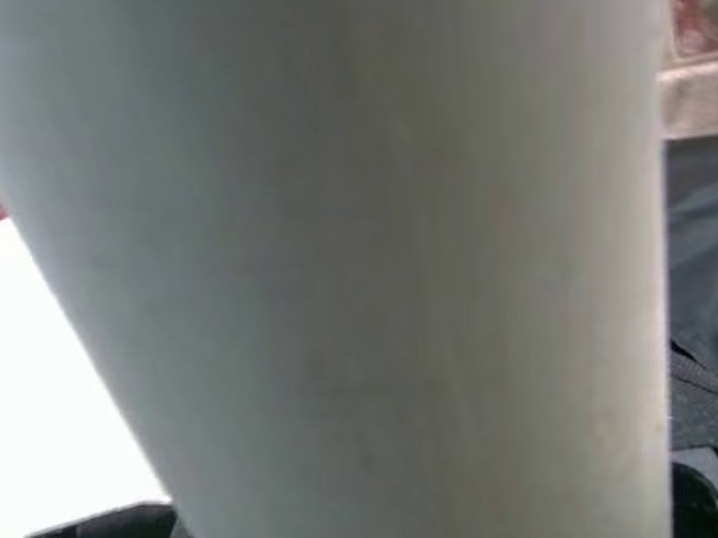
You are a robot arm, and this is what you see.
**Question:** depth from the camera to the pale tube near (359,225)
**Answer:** Maybe 4.5 centimetres.

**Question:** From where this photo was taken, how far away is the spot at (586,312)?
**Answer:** Around 5.2 centimetres.

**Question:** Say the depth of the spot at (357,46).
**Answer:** Close to 4.0 centimetres.

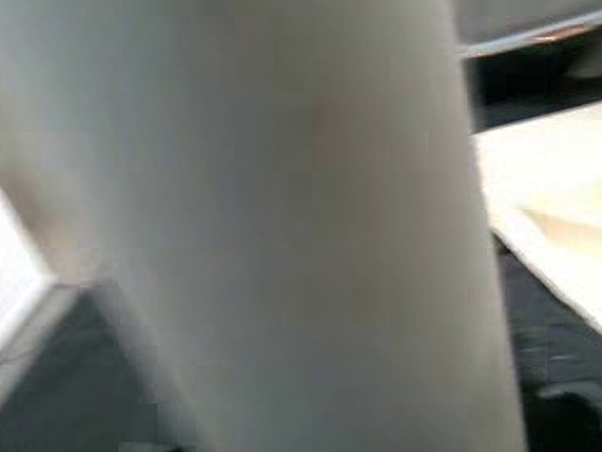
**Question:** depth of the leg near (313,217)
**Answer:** Maybe 4.8 centimetres.

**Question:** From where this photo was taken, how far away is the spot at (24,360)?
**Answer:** Around 34.9 centimetres.

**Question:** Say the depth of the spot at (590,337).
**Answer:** Close to 6.3 centimetres.

